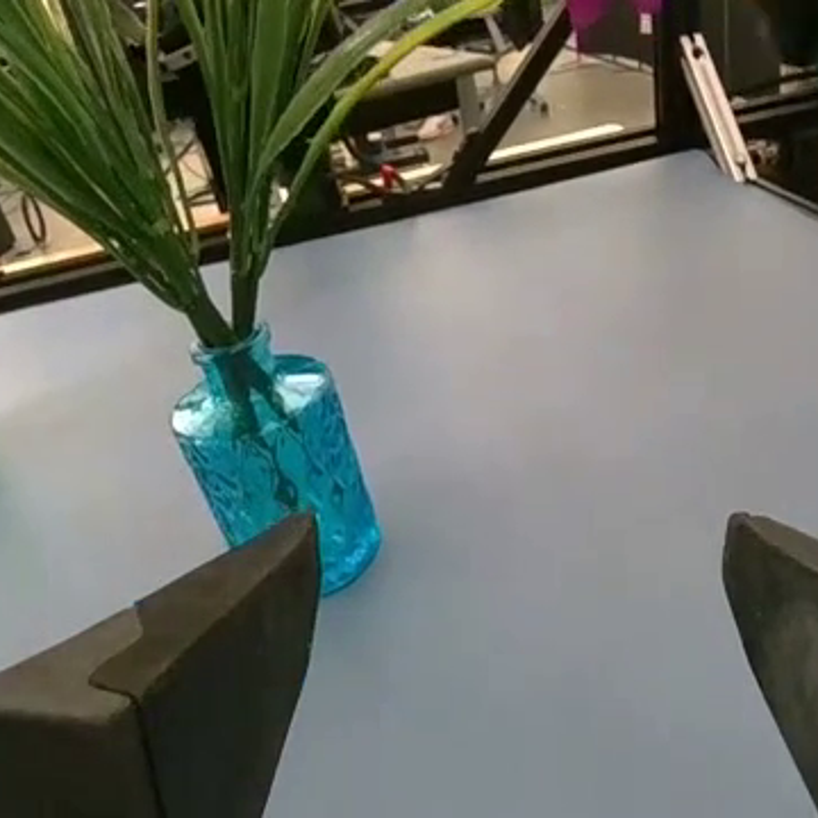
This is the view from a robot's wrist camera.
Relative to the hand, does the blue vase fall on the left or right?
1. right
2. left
2
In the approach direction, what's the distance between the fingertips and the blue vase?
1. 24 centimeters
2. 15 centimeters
2
